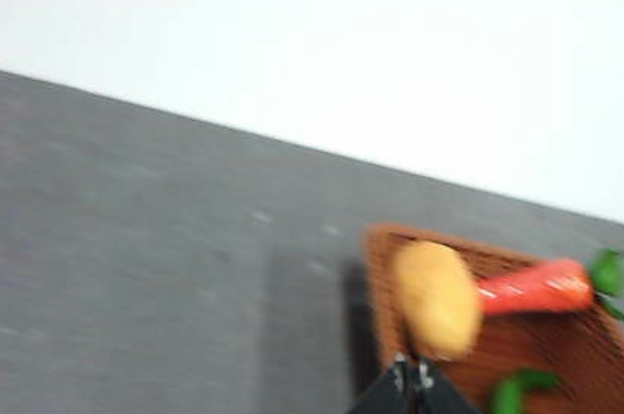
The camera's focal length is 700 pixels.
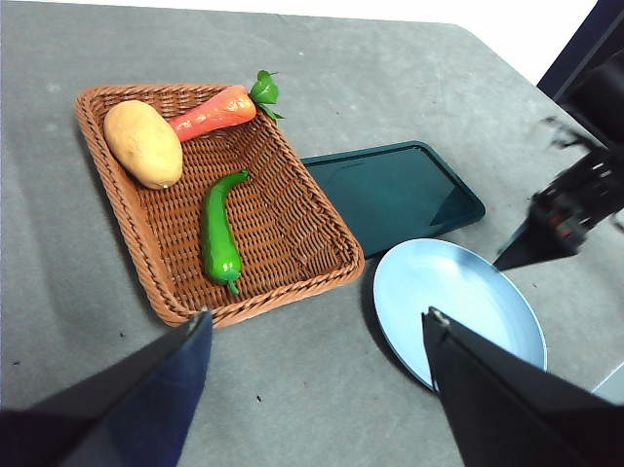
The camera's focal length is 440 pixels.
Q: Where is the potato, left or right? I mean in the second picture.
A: left
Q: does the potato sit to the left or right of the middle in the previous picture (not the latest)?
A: right
